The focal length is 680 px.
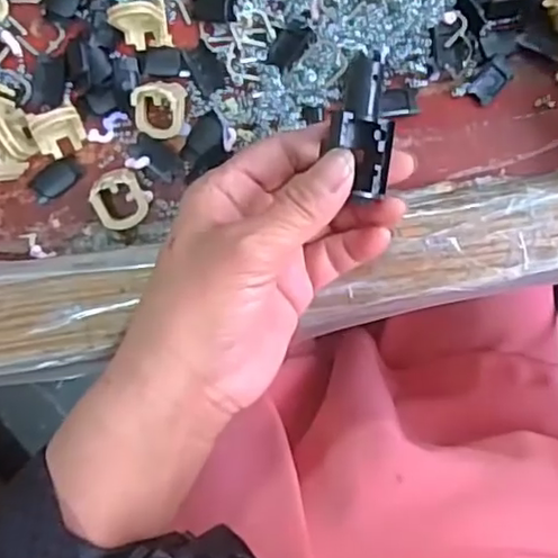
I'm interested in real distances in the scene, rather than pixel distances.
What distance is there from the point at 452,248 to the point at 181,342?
13.2 cm

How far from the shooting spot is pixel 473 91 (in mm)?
306

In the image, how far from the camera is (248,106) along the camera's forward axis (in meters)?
0.306

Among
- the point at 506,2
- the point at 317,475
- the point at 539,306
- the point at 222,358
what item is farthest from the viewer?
the point at 539,306

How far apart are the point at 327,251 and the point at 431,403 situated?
174mm

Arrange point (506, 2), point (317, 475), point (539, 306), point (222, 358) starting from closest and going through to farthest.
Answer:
point (222, 358) → point (506, 2) → point (317, 475) → point (539, 306)

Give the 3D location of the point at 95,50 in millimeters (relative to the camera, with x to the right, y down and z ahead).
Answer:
(-82, -104, 303)

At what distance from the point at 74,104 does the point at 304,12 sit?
11.2 centimetres

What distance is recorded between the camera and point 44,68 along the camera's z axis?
12.00 inches

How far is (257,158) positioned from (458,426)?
0.743 ft

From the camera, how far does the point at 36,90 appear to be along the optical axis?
305mm

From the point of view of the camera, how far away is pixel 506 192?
30.1 centimetres

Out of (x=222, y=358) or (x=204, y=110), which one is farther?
(x=204, y=110)

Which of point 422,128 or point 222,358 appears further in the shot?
point 422,128

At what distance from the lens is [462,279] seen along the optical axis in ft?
0.968

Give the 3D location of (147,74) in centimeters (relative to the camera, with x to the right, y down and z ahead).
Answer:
(-5.9, -9.4, 30.6)

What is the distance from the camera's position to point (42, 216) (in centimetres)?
31.0

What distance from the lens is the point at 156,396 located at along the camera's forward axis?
234 millimetres

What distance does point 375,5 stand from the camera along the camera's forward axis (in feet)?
0.958

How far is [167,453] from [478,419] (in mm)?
225

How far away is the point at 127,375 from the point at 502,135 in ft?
0.652

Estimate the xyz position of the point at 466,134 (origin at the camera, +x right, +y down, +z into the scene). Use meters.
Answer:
(0.088, -0.069, 0.311)

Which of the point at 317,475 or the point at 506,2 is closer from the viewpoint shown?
the point at 506,2
